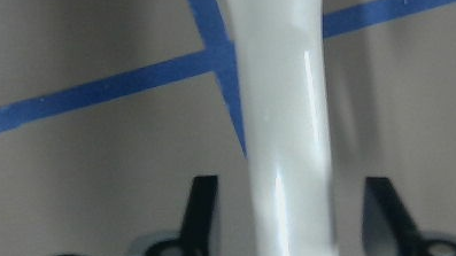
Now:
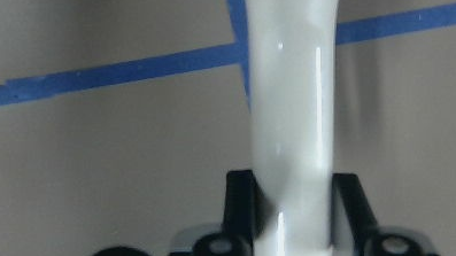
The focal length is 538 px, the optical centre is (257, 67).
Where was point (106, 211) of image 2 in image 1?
[96, 240]
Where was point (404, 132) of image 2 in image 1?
[404, 126]
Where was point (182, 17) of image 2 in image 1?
[144, 28]
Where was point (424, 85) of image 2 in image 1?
[419, 74]
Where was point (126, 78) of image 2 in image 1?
[95, 99]
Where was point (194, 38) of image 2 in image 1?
[161, 49]
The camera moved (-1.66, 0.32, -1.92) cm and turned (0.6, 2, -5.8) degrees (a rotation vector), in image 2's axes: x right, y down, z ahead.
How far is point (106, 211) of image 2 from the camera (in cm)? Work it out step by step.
Same point in image 1: (96, 240)
Lens distortion: small
Corrected for the turn = (96, 240) rotated by (-0.6, -2, 5.8) degrees = (57, 230)
Disparity in x = 57 - 106 = -49 px
Pixels from centre = 57 - 257 = -200 px
Depth = (focal length * move right - pixels from centre * move ahead) / disparity = (538 * (-1.66) - (-200) * (-1.92)) / (-49) = (-893.08 - 384) / (-49) = -1277.08 / (-49) = 26.1 cm
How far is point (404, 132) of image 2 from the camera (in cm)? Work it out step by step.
Same point in image 1: (404, 126)
Lens distortion: small
Corrected for the turn = (404, 126) rotated by (-0.6, -2, 5.8) degrees = (377, 145)
Disparity in x = 377 - 404 = -27 px
Pixels from centre = 377 - 257 = 120 px
Depth = (focal length * move right - pixels from centre * move ahead) / disparity = (538 * (-1.66) - 120 * (-1.92)) / (-27) = (-893.08 - (-230.4)) / (-27) = -662.68 / (-27) = 24.5 cm
